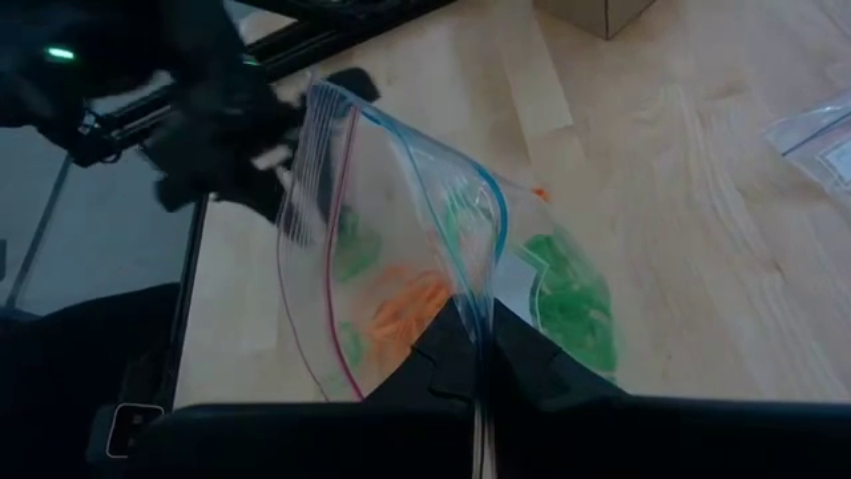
Q1. How would the gripper need to translate, in its own coordinates, for its tips to touch the cardboard box @ 609,19?
A1. About 14.7 cm to the right, 10.7 cm up and 32.3 cm forward.

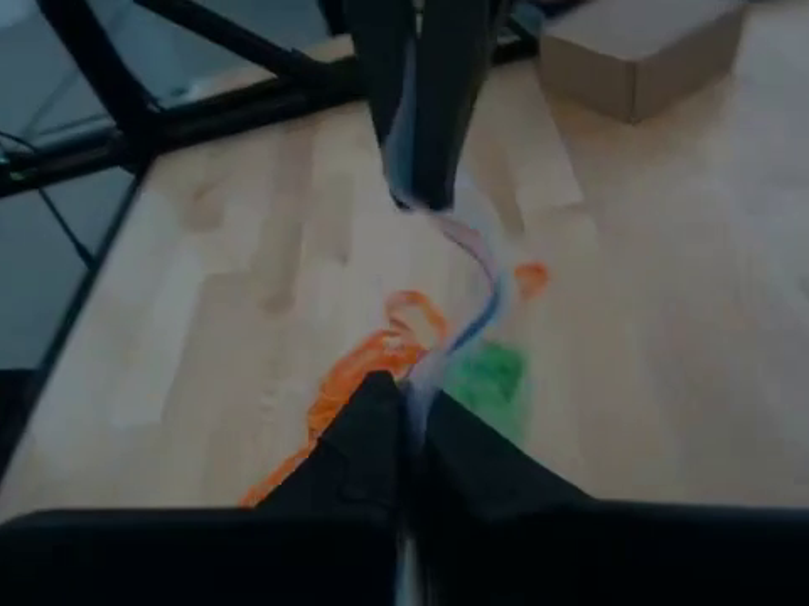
Q2. How would the gripper need to translate, in its own coordinates, for its tips to touch the small cardboard box @ 632,51?
A2. About 20.4 cm to the right, 9.1 cm up and 34.0 cm forward.

